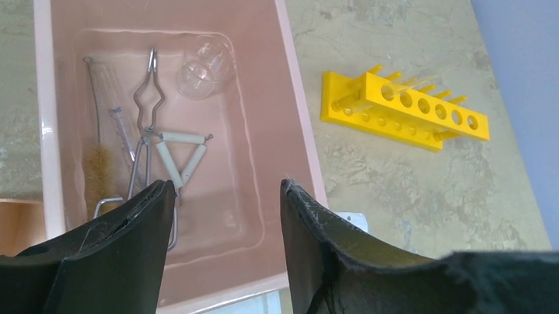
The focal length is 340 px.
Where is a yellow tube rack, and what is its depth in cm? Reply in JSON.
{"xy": [377, 106], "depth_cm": 42.0}
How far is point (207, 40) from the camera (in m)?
0.400
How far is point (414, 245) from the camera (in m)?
0.498
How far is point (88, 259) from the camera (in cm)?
6.7
